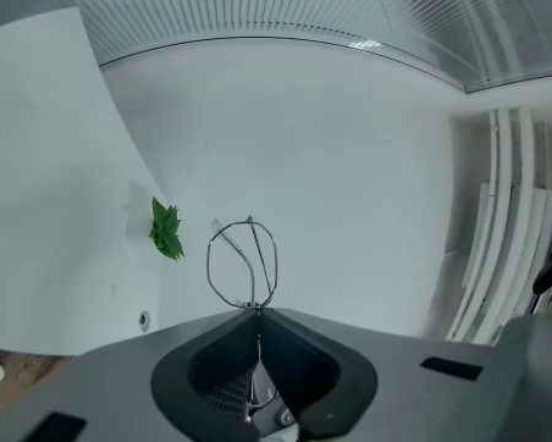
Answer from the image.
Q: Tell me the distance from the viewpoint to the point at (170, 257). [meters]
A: Maybe 0.447 meters.
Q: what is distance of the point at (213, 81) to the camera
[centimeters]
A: Approximately 53.4 centimeters.
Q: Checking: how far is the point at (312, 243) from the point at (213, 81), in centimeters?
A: It's about 73.4 centimeters.
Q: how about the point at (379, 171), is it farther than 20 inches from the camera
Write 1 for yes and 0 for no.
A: 1
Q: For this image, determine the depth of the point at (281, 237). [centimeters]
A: It's about 74.6 centimeters away.
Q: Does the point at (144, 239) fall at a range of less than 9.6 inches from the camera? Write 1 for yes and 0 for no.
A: 0
